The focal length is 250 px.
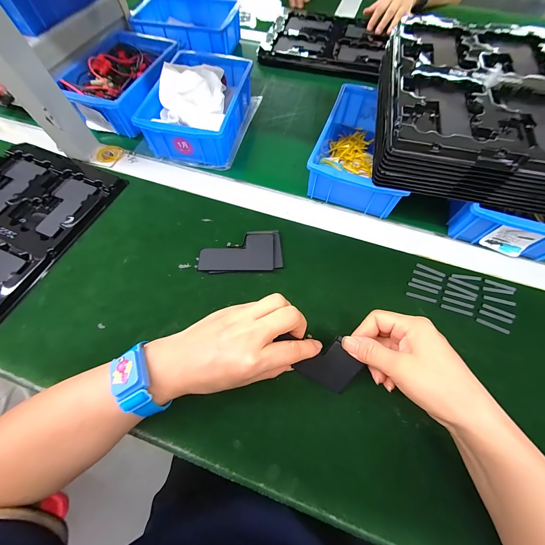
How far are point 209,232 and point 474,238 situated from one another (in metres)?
0.358

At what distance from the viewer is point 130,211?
0.358 meters

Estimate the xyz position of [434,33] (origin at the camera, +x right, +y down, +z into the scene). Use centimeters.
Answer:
(23.4, -34.5, 35.6)

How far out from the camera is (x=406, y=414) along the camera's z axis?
24.9 centimetres

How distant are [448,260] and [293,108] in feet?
1.246

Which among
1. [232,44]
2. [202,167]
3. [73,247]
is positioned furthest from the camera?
[232,44]

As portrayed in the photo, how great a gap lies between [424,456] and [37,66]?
23.93 inches

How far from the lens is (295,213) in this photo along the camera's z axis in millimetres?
360

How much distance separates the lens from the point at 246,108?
1.475 ft

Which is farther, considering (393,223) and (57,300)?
(393,223)

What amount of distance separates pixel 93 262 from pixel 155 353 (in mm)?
183

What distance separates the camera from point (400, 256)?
12.83 inches

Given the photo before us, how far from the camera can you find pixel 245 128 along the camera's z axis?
436 millimetres

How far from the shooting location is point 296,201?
1.217 feet

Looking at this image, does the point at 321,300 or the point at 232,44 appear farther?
the point at 232,44

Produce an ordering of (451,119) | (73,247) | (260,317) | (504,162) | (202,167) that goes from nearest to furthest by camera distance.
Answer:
(260,317), (504,162), (451,119), (73,247), (202,167)

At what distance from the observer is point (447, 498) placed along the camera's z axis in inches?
8.76

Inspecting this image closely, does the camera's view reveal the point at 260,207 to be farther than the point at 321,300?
Yes

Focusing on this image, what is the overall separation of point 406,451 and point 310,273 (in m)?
0.207

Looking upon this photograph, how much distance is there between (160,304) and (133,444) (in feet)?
2.861

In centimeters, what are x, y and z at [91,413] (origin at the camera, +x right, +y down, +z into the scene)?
(-14.8, 11.6, 20.2)

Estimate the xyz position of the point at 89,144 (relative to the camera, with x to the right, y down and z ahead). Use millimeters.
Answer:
(-283, -198, 382)

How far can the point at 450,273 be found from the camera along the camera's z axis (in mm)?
315
